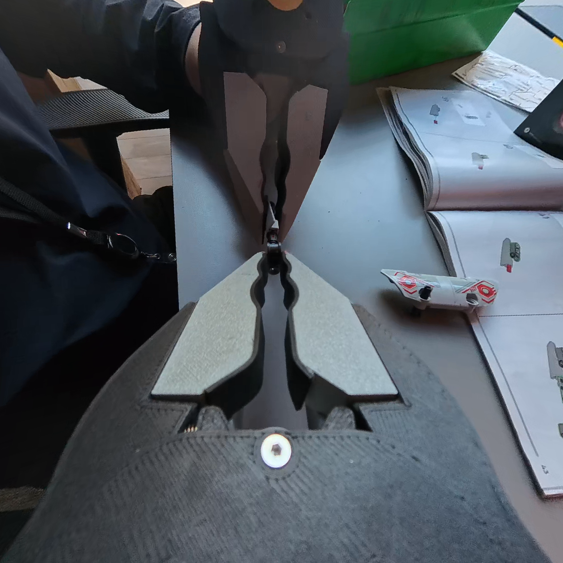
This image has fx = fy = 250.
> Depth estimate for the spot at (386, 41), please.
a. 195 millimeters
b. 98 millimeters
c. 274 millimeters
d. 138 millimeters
c
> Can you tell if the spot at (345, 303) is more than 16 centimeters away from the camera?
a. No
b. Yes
a
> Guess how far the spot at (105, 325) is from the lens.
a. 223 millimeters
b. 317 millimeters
a
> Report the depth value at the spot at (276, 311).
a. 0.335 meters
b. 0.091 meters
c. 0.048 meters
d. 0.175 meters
d
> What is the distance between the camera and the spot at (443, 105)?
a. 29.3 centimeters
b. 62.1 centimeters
a
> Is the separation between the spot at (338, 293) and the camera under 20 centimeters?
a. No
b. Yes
b
